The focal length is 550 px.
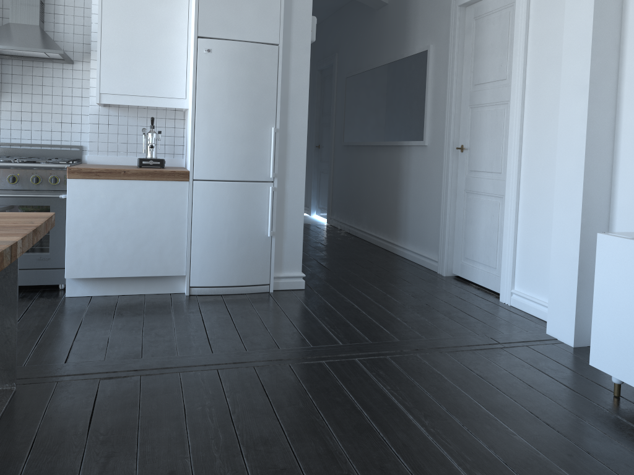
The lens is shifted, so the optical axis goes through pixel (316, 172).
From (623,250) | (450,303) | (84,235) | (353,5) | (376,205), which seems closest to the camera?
(623,250)

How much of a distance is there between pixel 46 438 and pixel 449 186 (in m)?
3.63

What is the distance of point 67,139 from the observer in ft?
14.2

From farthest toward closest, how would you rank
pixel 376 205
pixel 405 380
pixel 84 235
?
pixel 376 205 → pixel 84 235 → pixel 405 380

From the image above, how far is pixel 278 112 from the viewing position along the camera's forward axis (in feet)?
13.0

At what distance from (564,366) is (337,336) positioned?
1.20 m

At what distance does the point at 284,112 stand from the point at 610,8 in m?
2.18

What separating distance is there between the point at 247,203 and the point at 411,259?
2.17 m

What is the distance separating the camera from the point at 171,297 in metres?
3.78

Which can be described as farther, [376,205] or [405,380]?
[376,205]

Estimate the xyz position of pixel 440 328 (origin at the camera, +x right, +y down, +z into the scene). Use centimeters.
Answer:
(75, 95, 333)

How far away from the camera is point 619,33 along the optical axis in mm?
3071

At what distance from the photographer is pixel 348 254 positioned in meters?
5.62

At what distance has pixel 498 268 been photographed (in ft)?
13.7

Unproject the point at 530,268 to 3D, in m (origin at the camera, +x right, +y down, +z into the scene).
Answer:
(1.47, 0.66, 3.75)

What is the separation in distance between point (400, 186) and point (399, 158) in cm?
30

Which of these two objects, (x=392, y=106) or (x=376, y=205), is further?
(x=376, y=205)

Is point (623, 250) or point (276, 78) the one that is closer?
point (623, 250)

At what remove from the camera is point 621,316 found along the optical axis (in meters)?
2.34

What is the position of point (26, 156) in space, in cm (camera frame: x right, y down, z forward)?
(-226, -12, 424)

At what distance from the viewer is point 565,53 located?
321 centimetres

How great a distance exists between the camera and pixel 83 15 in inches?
170

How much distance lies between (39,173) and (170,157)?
102 centimetres
